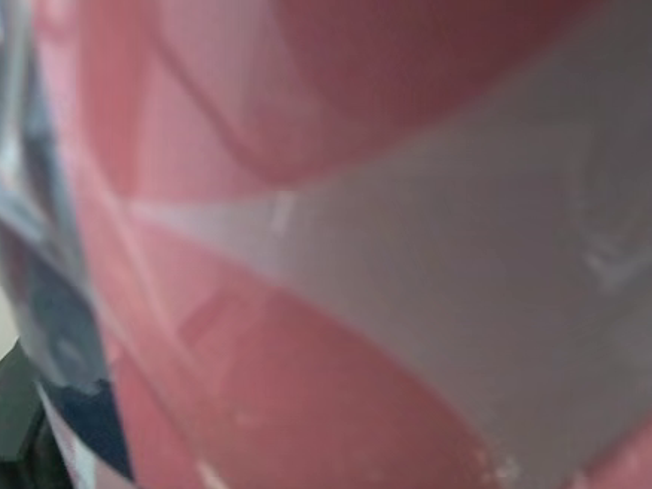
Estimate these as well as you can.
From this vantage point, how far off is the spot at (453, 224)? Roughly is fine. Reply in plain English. About 2 inches.
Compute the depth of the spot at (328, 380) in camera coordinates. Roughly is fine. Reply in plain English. Close to 2 inches.
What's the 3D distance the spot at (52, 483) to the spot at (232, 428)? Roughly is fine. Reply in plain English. About 1 inch.
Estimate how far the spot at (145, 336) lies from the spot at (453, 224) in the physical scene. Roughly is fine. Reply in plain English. I'd say 1 inch.
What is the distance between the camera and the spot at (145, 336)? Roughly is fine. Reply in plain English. The spot at (145, 336) sits about 2 inches away.
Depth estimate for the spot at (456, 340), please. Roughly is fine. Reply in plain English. 2 inches, roughly.
